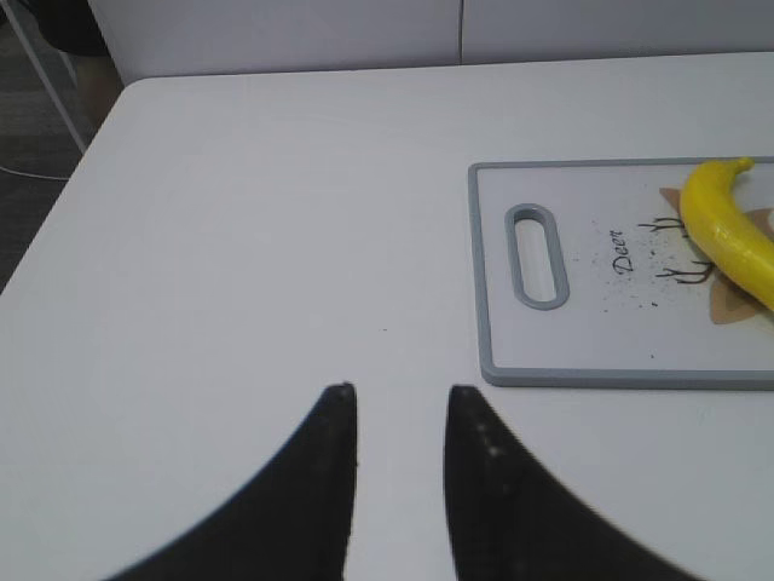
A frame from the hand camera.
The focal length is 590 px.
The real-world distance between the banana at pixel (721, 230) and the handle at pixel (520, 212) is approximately 14.5 centimetres.
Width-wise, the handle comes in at 4.2 centimetres.
